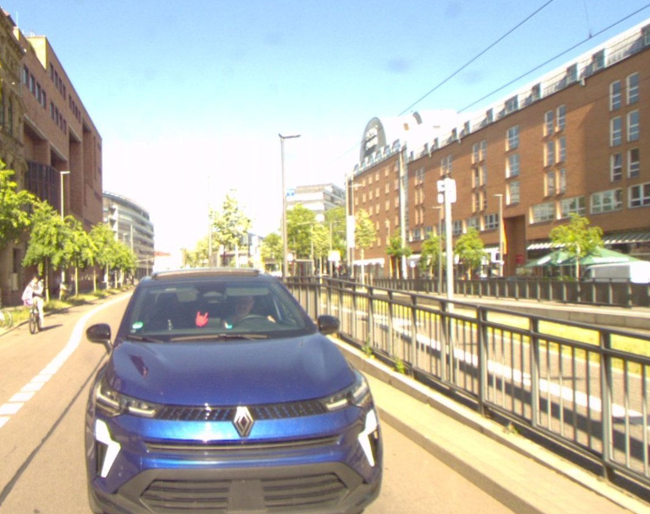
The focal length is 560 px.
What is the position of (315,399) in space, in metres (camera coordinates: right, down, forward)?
(-0.10, 0.80, 3.25)

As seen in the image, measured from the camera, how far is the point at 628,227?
50.7 metres

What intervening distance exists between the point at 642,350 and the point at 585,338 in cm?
171

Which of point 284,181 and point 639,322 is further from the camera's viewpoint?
point 639,322

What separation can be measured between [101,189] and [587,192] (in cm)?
5286

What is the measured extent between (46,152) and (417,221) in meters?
56.4

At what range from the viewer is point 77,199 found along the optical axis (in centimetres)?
5800

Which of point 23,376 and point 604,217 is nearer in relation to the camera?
point 23,376

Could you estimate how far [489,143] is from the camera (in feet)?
227

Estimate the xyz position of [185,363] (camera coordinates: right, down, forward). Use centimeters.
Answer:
(-96, 71, 366)

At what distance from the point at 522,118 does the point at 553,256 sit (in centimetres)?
1868

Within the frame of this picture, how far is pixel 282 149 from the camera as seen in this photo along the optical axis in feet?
48.4

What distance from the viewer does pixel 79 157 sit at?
191ft

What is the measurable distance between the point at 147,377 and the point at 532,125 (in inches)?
2480

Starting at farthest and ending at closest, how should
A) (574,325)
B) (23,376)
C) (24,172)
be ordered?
(24,172) > (574,325) > (23,376)

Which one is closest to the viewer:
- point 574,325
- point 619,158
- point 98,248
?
point 574,325

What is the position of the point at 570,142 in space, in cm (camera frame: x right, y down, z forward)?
(1944, -974, 5693)

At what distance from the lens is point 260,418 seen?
2.91m

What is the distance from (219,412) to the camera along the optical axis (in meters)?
2.94

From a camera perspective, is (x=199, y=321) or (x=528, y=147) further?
(x=528, y=147)

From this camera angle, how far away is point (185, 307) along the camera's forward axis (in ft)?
14.9

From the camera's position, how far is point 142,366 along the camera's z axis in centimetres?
356

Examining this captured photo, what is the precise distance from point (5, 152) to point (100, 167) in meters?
46.6
